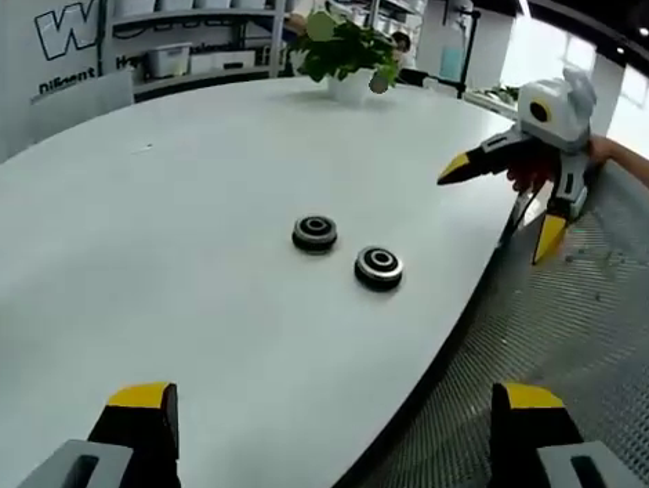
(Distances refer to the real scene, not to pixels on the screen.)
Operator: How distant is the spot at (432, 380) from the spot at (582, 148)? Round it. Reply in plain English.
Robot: Measured in 3D, the distance from the spot at (582, 148) to the spot at (432, 380) is 28cm.
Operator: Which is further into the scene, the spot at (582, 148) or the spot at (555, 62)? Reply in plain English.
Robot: Of the pair the spot at (582, 148) and the spot at (555, 62), the one farther out is the spot at (555, 62).
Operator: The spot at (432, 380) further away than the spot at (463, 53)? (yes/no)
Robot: no
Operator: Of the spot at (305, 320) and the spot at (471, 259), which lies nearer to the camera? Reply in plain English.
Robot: Out of the spot at (305, 320) and the spot at (471, 259), closest to the camera is the spot at (305, 320).
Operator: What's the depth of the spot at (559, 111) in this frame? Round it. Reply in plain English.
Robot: The distance between the lens and the spot at (559, 111) is 18cm.
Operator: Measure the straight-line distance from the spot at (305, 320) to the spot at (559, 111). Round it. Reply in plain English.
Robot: The segment joining the spot at (305, 320) and the spot at (559, 111) has a length of 29cm.
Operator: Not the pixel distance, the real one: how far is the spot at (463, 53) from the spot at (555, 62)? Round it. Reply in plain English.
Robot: The distance of the spot at (463, 53) from the spot at (555, 62) is about 370cm.
